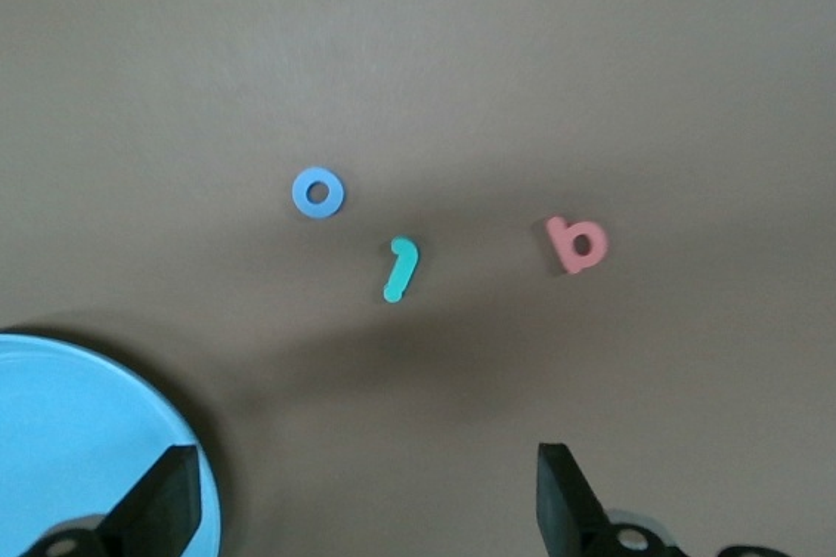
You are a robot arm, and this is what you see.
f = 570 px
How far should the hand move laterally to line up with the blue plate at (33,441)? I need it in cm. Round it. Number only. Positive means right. -19
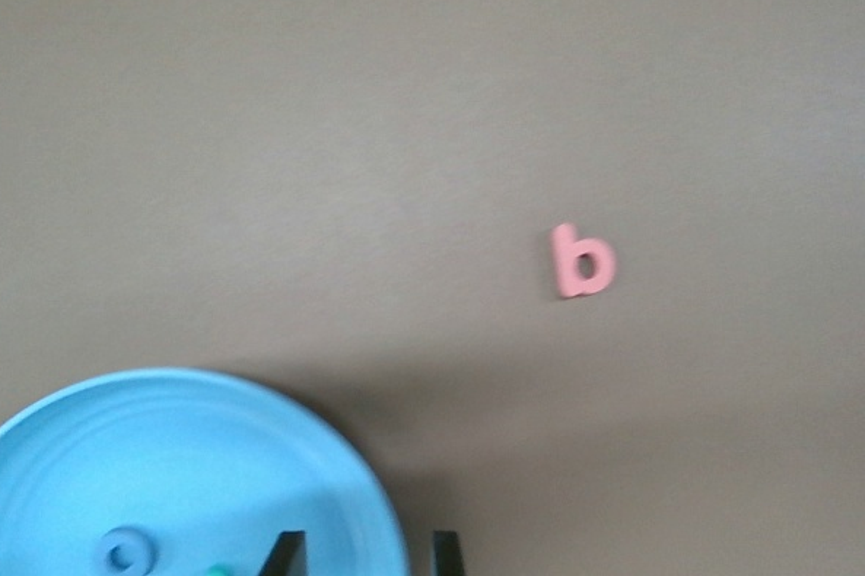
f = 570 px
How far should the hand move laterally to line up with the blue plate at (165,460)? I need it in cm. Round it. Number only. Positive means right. -9
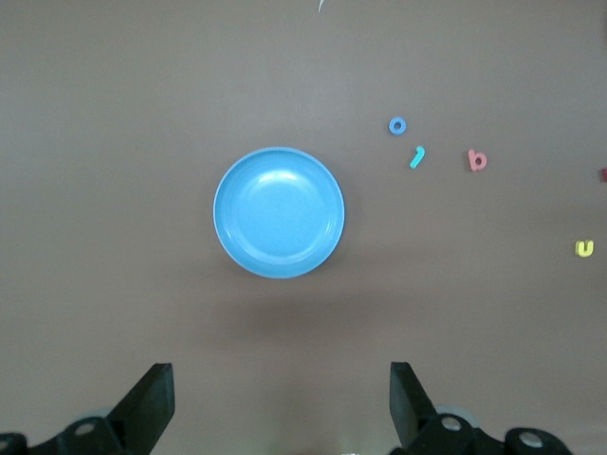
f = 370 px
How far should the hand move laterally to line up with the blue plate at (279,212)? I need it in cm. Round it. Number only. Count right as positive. -3
